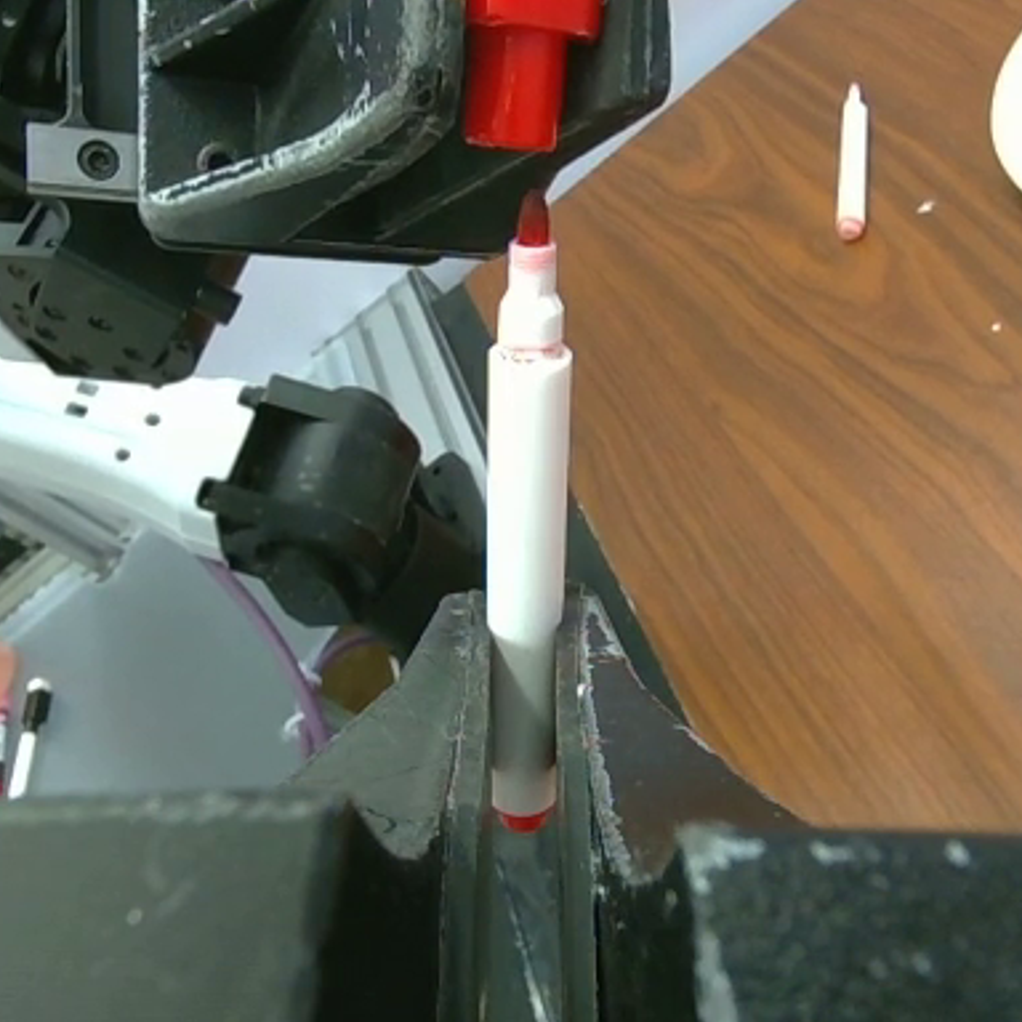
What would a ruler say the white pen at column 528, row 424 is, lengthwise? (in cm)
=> 7.4
